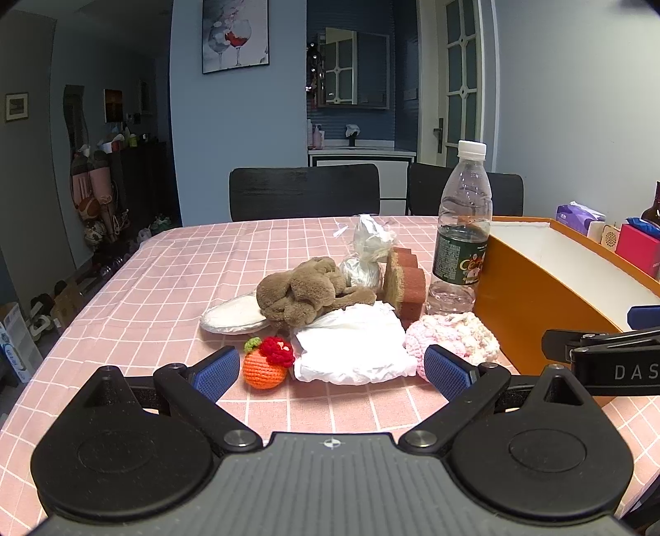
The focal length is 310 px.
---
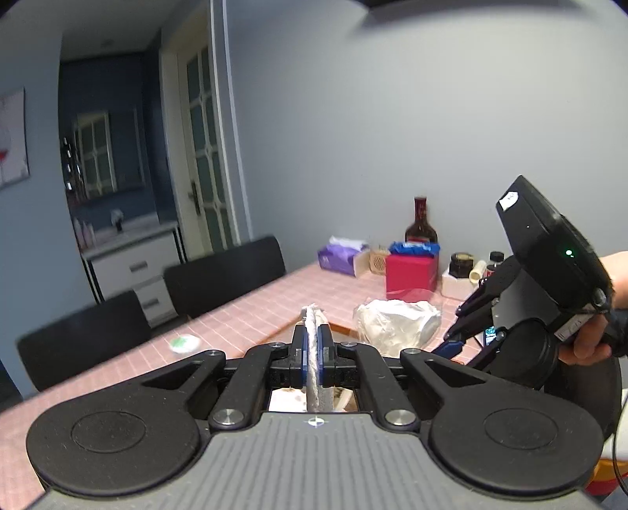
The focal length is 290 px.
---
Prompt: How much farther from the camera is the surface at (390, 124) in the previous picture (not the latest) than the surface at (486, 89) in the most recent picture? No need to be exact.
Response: 181 centimetres

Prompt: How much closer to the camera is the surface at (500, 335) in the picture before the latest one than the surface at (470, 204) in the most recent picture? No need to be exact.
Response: 35 centimetres

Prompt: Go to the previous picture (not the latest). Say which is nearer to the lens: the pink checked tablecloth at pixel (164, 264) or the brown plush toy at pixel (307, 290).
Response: the brown plush toy

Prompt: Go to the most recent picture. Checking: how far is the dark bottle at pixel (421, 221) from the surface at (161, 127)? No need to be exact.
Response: about 188 centimetres

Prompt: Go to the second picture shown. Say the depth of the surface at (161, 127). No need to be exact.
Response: about 171 centimetres

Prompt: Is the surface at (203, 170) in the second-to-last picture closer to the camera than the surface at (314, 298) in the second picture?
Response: nope

